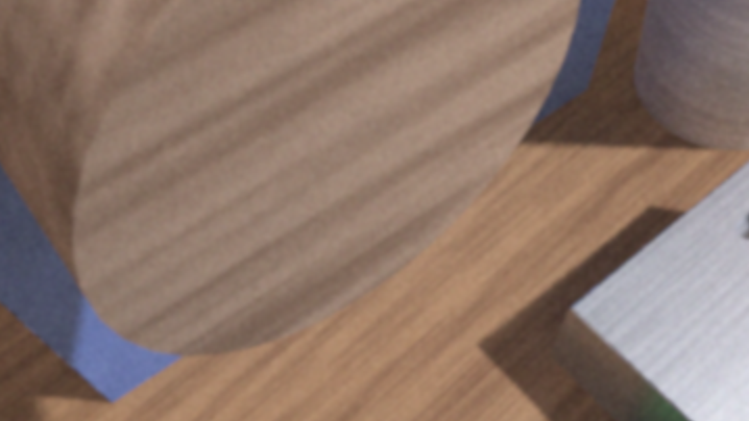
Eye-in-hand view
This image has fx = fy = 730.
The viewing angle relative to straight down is 33°.
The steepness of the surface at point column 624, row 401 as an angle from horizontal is 90°.
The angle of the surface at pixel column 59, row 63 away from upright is 45°.
